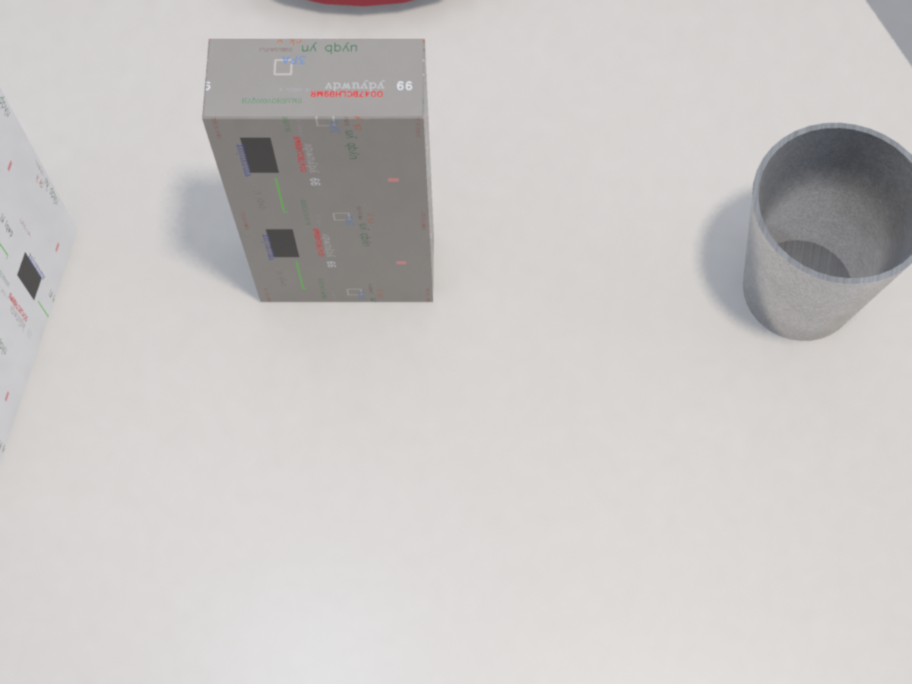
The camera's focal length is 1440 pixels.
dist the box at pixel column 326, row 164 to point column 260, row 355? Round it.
About 6 inches
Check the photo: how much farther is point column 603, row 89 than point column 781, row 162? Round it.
About 5 inches
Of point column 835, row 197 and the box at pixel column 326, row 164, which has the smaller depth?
The box at pixel column 326, row 164
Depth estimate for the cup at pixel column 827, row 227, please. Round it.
About 30 inches
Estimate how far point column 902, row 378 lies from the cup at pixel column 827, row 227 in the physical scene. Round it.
About 4 inches
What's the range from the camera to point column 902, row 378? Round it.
About 30 inches
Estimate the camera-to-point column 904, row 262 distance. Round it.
About 27 inches
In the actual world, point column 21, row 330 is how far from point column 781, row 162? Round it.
About 16 inches
